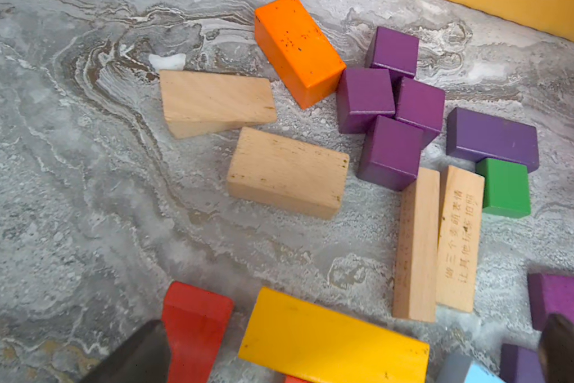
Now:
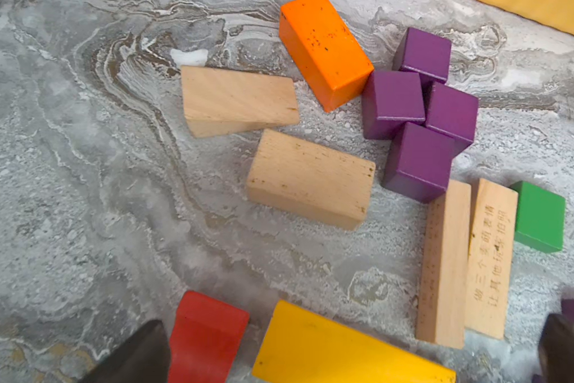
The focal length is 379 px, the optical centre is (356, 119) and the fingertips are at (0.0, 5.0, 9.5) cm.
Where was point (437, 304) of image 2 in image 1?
[410, 283]
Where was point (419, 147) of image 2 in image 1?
[391, 139]
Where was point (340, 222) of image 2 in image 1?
[319, 213]
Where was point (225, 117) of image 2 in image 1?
[204, 118]
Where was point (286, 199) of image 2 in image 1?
[266, 193]
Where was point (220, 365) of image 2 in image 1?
[207, 351]
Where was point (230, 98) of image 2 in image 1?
[209, 100]
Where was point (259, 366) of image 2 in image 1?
[245, 349]
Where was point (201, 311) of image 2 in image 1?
[187, 301]
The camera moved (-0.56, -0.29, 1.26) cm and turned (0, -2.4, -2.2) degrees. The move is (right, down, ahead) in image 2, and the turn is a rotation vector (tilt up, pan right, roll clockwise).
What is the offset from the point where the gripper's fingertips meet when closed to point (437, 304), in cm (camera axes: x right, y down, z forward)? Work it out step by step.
Match in image 1: (410, 283)
Lens distortion: small
Without the rotation = (410, 283) rotated by (0, 2.4, 2.2) degrees = (420, 286)
Parallax in y = 286 − 304 = -18 px
Pixels from centre = 286 − 119 = 167 px
Depth = (focal length × move down − pixels from centre × move ahead) / parallax = (379 × (-0.29) − 167 × 1.26) / (-18) = (-109.91 − 210.42) / (-18) = -320.33 / (-18) = 17.8 cm
Right of the camera ≈ 3.8 cm
Down from the camera ≈ 8.1 cm
Offset = (right, down, depth) − fingertips = (3.8, 8.1, 17.8) − (0.0, 5.0, 9.5) = (3.8, 3.1, 8.3) cm
Between the fingers? no
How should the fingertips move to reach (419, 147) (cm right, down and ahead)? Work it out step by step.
Match in image 1: (391, 139)
Lens distortion: small
Without the rotation = (391, 139) rotated by (0, 2.4, 2.2) degrees = (406, 141)
Parallax in x = 406 − 419 = -13 px
Pixels from centre = 406 − 356 = 50 px
Depth = (focal length × move right − pixels from centre × move ahead) / parallax = (379 × (-0.56) − 50 × 1.26) / (-13) = (-212.24 − 63) / (-13) = -275.24 / (-13) = 21.2 cm
Right of the camera = (x − centre x) × depth / focal length = (419 − 356) × 21.2 / 379 = 3.5 cm
Down from the camera = (y − centre y) × depth / focal length = (147 − 119) × 21.2 / 379 = 1.6 cm
Offset = (right, down, depth) − fingertips = (3.5, 1.6, 21.2) − (0.0, 5.0, 9.5) = (3.5, -3.4, 11.7) cm
Between the fingers? no
